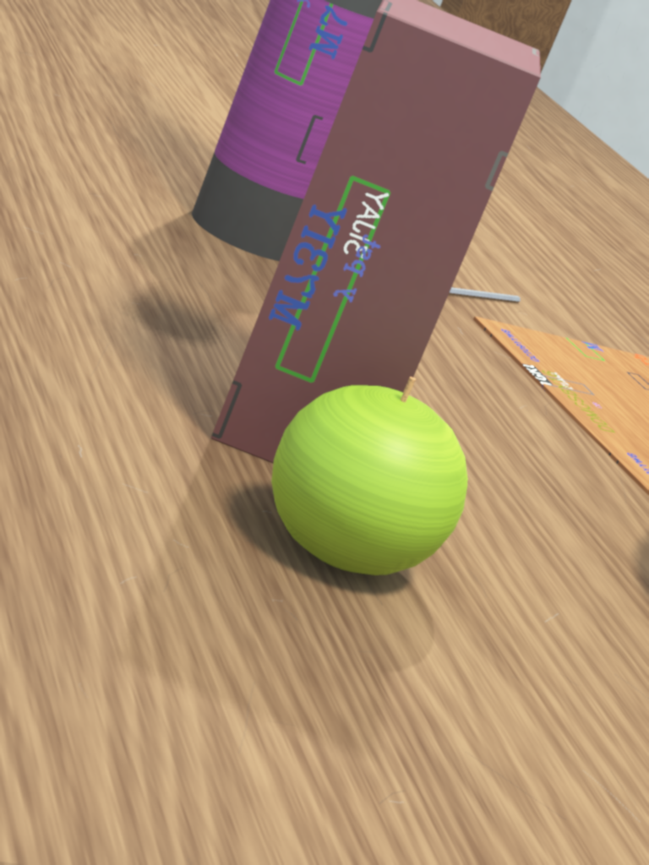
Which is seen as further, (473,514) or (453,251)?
(473,514)

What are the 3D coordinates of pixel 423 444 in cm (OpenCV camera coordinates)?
(3.8, 0.5, 75.3)

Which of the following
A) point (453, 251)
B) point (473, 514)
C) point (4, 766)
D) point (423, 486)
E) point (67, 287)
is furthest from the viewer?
point (67, 287)

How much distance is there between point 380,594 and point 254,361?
0.126m

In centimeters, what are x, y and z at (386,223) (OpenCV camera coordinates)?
(2.6, -8.7, 81.7)

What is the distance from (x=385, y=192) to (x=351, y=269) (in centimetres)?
3.6

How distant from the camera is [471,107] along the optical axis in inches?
31.39

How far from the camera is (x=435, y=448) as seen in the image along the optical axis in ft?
2.481

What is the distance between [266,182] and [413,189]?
31.8 cm

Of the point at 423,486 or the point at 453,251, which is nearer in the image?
the point at 423,486

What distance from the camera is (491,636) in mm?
780

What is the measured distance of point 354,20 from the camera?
3.560 feet

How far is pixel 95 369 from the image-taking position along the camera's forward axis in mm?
881

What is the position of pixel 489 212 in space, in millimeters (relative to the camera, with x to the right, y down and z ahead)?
(123, -164, 1457)

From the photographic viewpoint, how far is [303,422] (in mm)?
765

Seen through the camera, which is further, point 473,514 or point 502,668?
point 473,514

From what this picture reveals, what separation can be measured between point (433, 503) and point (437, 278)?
0.115 metres

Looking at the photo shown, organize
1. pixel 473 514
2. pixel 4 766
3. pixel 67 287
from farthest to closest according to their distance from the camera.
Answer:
pixel 67 287, pixel 473 514, pixel 4 766

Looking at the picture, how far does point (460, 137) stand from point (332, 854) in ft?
1.076

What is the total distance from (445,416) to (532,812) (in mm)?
364

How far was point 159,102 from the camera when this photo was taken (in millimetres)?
1383

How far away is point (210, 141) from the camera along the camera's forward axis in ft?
4.386

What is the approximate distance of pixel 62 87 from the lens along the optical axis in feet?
4.327
